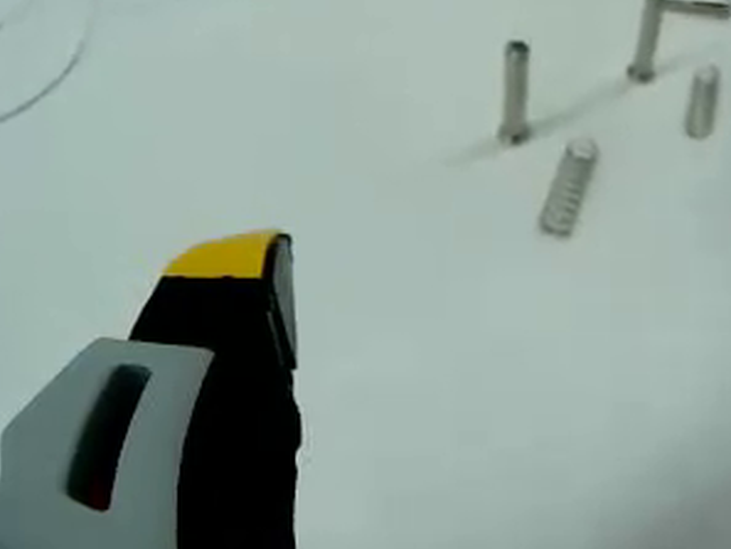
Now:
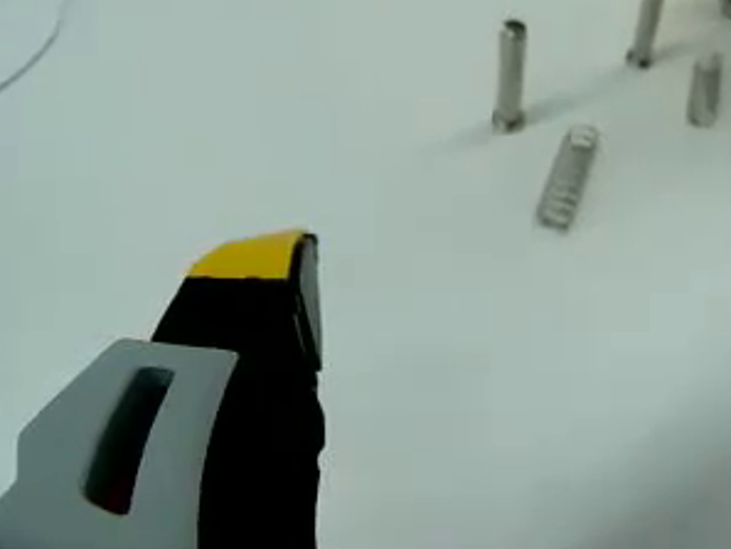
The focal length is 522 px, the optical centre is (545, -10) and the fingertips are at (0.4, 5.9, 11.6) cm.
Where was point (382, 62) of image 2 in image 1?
[392, 80]
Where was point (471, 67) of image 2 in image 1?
[475, 83]
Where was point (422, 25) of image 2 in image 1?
[430, 44]
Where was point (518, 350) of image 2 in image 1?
[519, 349]
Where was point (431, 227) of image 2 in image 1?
[439, 236]
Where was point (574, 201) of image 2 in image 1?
[575, 211]
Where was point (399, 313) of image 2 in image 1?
[408, 315]
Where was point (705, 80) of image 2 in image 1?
[703, 91]
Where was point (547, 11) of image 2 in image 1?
[549, 30]
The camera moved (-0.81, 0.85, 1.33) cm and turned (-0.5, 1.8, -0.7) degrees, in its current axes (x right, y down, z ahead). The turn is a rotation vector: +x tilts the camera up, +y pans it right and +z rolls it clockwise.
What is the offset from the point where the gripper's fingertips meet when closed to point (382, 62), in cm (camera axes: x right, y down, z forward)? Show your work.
In image 1: (392, 80)
Lens distortion: small
Without the rotation = (392, 80) rotated by (0.5, -1.8, 0.7) degrees = (373, 74)
Disparity in y = 74 - 62 = 12 px
Pixels from centre = 74 - (-10) = 84 px
Depth = (focal length × move down - pixels from centre × move ahead) / disparity = (522 × 0.85 - 84 × 1.33) / 12 = (443.7 - 111.72) / 12 = 331.98 / 12 = 27.7 cm
Right of the camera ≈ -9.0 cm
Down from the camera ≈ 4.0 cm
Offset = (right, down, depth) - fingertips = (-9.0, 4.0, 27.7) - (0.4, 5.9, 11.6) = (-9.4, -1.9, 16.1) cm
If I closed now, would that point be between the fingertips? no
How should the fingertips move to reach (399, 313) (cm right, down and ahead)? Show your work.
In image 1: (408, 315)
Lens distortion: too large to triangulate
Depth ≈ 16.1 cm
Right of the camera ≈ -5.4 cm
Down from the camera ≈ 12.0 cm
Offset = (right, down, depth) - fingertips = (-5.4, 12.0, 16.1) - (0.4, 5.9, 11.6) = (-5.8, 6.1, 4.5) cm
If I closed now, would that point be between the fingertips? no
